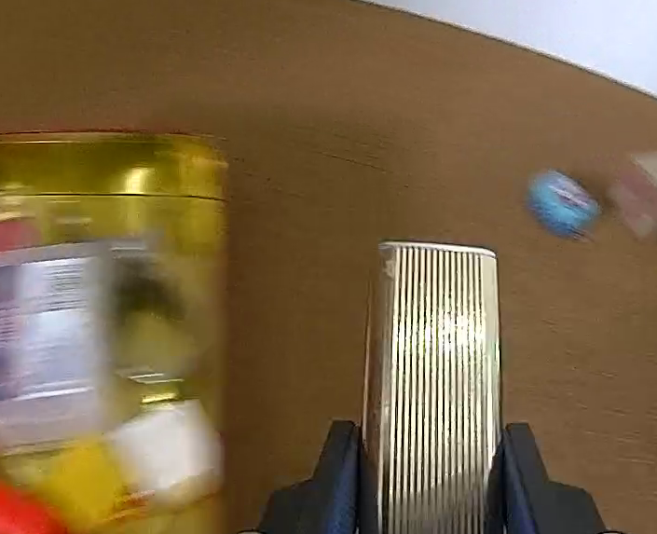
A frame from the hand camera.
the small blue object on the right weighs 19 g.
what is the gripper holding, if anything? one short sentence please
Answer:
it's holding a shiny, silvery object with vertical ridges.
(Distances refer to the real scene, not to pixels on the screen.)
From the point at <362, 20>, how far is the point at <137, 95>?
Answer:
Roughly 0.219 m
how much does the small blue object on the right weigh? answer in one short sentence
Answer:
the small blue object weighs 19 g.
Find the real distance, not the image one, between the point at <171, 102> and the point at <172, 516>.
Answer:
Roughly 0.277 m
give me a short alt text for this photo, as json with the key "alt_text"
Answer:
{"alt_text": "blurry view from a gripper over a brown surface, with a ribbed metallic object in its jaws, a yellow container of mixed items on the left and a small blue object on the right"}
I want to know how far the ribbed silver case at <435, 414> is from the point at <561, 198>.
Answer:
Roughly 0.268 m
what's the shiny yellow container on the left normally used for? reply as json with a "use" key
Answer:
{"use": "holding and storing small items"}
